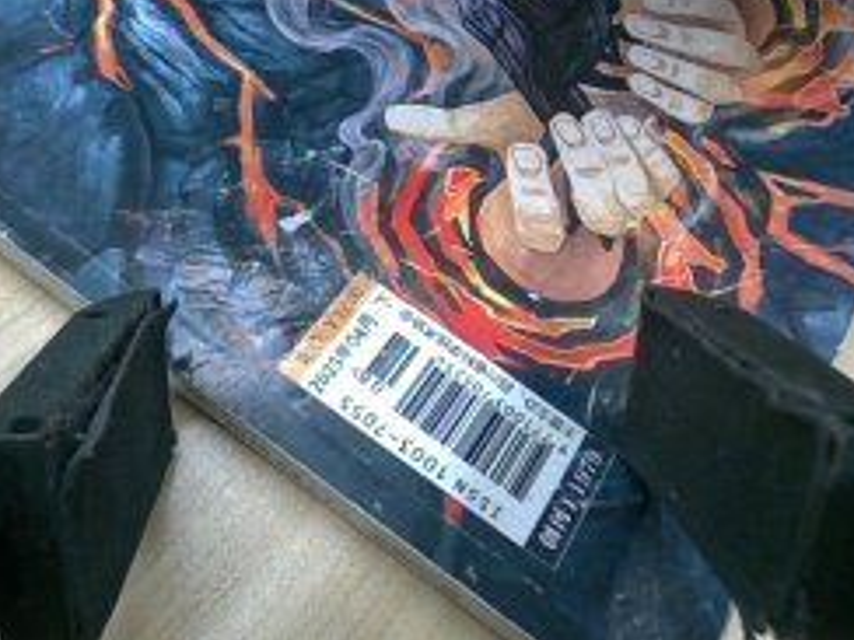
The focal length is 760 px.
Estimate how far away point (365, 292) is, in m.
0.117
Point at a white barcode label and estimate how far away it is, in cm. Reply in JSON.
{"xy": [393, 372], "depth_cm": 11.2}
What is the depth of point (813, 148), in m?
0.143
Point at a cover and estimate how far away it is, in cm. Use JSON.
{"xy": [565, 92], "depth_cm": 13.3}
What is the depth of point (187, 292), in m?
0.103
